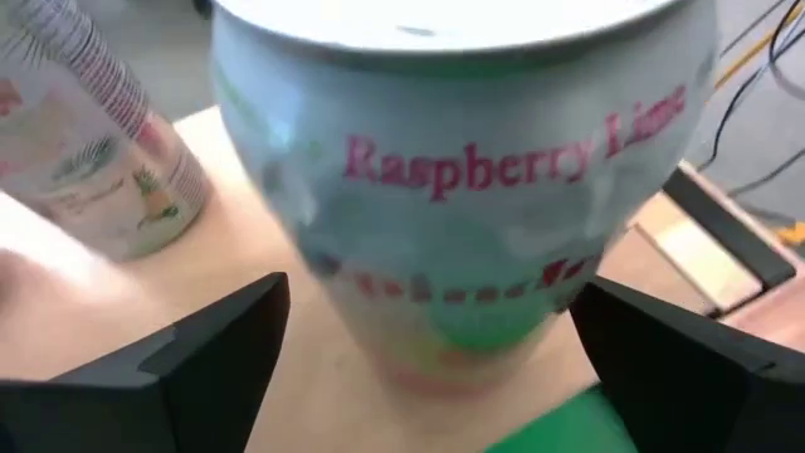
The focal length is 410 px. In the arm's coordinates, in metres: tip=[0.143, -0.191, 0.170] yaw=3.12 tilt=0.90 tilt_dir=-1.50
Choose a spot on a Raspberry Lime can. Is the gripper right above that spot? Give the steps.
Raspberry Lime can: pixel (459, 189)
Going straight down, the gripper lands at: (440, 295)
Offset right in the image ≈ 0.004 m
Offset up in the image ≈ -0.012 m (as if seen from straight overhead; perspective puts the point's pixel above the landing spot)
Image right, in the arm's axes = (cos(yaw), sin(yaw)) = (cos(3.12), sin(3.12)) = (-1.000, 0.022)
Image up, in the arm's axes = (-sin(yaw), cos(yaw)) = (-0.022, -1.000)
Move = offset right × image right + offset up × image up = 0.004 × (-1.000, 0.022) + (-0.012) × (-0.022, -1.000) = (-0.004, 0.012) m
Target = tip + move = (0.143, -0.191) + (-0.004, 0.012) = (0.139, -0.179) m
Length of the move = √((-0.004)² + 0.012²) = 0.013 m
Lined up (within 0.02 m)? 0.013 < 0.02, so yes
